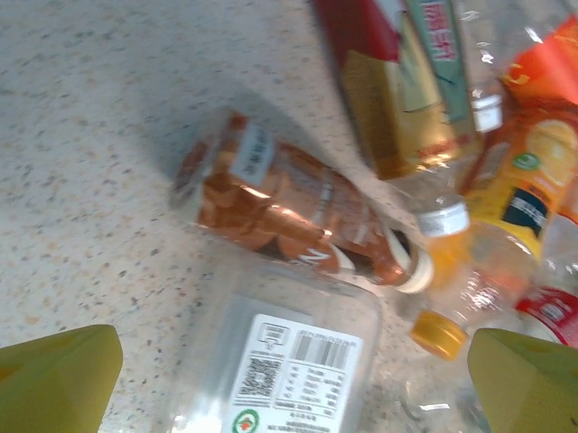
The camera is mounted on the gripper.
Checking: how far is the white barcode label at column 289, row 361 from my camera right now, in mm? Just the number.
158
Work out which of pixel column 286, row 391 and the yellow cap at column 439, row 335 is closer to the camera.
pixel column 286, row 391
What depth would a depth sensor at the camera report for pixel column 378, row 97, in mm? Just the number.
195
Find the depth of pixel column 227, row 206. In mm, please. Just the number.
144
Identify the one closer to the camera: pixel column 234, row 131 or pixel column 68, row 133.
pixel column 234, row 131
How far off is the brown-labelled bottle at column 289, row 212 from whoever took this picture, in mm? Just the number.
152
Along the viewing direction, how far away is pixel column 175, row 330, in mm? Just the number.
187
